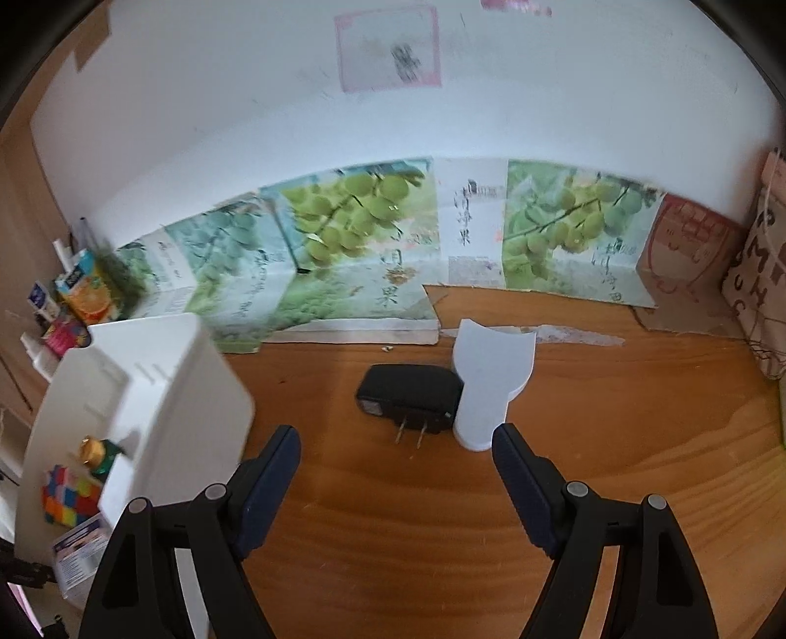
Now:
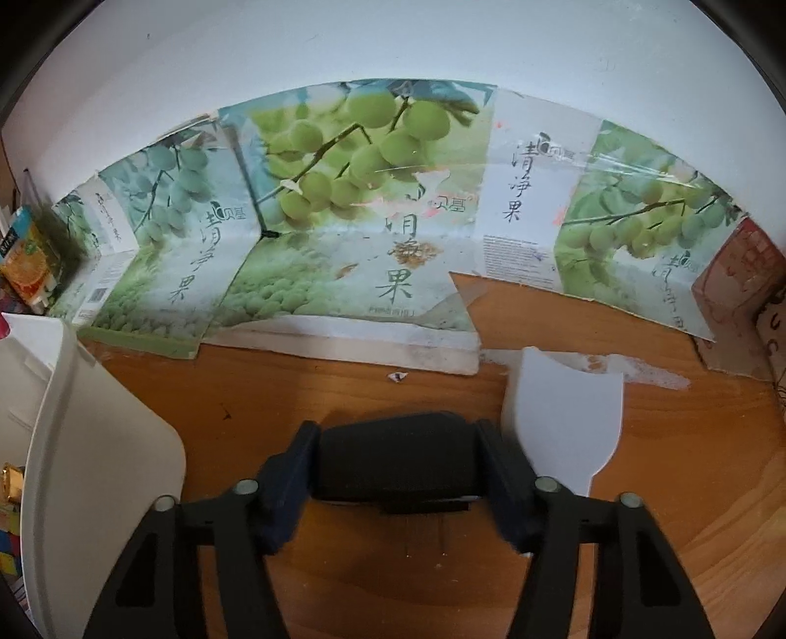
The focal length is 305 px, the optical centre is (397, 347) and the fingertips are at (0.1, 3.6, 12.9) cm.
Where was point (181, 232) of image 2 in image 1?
[234, 272]
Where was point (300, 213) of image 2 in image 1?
[322, 255]
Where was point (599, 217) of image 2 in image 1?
[530, 229]
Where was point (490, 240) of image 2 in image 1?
[452, 260]
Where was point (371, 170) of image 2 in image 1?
[365, 223]
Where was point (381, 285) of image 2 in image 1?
[378, 297]
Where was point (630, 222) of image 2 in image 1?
[556, 227]
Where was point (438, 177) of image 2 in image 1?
[408, 222]
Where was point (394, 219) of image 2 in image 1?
[385, 254]
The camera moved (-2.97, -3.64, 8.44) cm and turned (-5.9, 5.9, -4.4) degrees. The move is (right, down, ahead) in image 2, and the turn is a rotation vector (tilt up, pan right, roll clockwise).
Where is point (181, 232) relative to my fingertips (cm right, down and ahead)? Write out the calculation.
In image 1: (234, 272)
Lens distortion: too large to triangulate
Estimated depth ≈ 19.4 cm
Right of the camera ≈ -18.1 cm
Down from the camera ≈ -9.6 cm
Offset = (right, down, depth) - fingertips = (-18.1, -9.6, 19.4) - (0.1, 3.6, 12.9) = (-18.2, -13.2, 6.5) cm
Is that point where the fingertips would close? no
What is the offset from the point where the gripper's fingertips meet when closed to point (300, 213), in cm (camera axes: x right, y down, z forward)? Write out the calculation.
In image 1: (322, 255)
Lens distortion: too large to triangulate
Estimated depth ≈ 18.4 cm
Right of the camera ≈ -6.5 cm
Down from the camera ≈ -9.0 cm
Offset = (right, down, depth) - fingertips = (-6.5, -9.0, 18.4) - (0.1, 3.6, 12.9) = (-6.6, -12.6, 5.5) cm
Is that point where the fingertips would close? no
